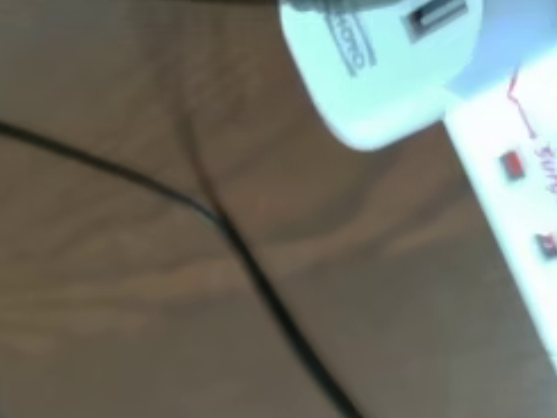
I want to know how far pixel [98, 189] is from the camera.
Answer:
35.9 cm
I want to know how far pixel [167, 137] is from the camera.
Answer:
31.3 cm
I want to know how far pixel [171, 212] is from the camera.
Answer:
32.8 cm
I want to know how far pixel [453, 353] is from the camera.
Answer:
25.2 cm
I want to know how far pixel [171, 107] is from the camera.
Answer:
30.6 cm
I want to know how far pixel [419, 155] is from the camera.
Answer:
23.6 cm
